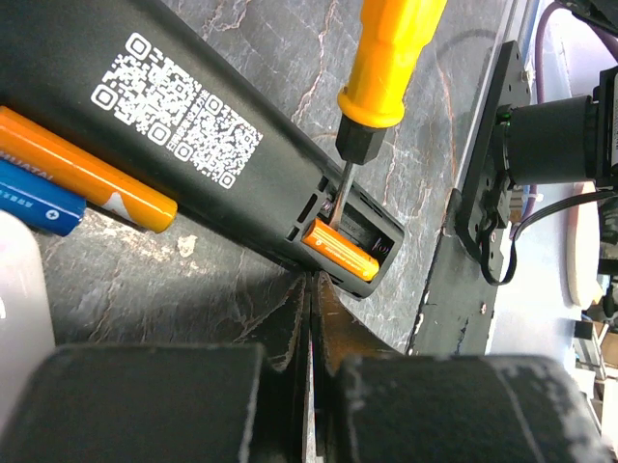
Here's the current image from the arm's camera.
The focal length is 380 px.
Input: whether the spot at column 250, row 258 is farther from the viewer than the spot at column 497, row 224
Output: No
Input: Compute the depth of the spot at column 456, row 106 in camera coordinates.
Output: 10.3 in
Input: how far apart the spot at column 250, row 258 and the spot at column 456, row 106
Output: 7.9 in
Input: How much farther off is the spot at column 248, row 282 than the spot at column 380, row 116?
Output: 1.4 in
